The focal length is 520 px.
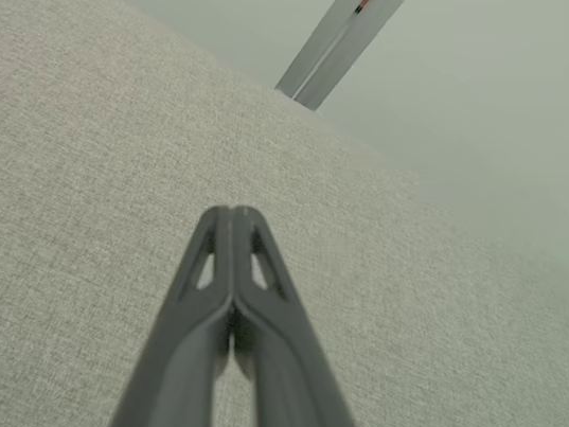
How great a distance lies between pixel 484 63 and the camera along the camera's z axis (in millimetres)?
770

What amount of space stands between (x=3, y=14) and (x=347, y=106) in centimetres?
58.5

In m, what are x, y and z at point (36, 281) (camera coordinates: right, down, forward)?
(-0.096, 0.027, 0.192)

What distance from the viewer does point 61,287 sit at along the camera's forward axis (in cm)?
19.6

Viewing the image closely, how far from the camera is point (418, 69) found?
30.50 inches

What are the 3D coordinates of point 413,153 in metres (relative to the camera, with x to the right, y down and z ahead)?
(0.203, -0.098, 0.861)

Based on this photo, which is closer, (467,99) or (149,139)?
(149,139)

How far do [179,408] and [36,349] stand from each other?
0.139 metres

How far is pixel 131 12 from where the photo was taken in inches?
15.97

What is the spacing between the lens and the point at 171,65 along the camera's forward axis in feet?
1.199

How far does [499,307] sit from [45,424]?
1.055ft

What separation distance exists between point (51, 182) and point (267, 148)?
0.163m

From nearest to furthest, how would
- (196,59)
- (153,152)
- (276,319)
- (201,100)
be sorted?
(276,319) < (153,152) < (201,100) < (196,59)

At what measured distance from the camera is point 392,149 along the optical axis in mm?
858

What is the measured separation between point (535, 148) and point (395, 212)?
1.826 ft

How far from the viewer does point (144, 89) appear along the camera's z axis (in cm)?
32.0

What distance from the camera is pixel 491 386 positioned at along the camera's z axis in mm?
317

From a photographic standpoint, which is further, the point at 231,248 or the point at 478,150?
the point at 478,150

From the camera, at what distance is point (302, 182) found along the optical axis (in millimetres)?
348

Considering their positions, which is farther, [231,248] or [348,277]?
[348,277]

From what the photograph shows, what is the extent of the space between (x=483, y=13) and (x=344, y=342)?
615mm

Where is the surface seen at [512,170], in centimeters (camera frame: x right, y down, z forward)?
(36.2, -7.1, 88.3)

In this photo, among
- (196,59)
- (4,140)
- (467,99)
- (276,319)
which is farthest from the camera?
(467,99)
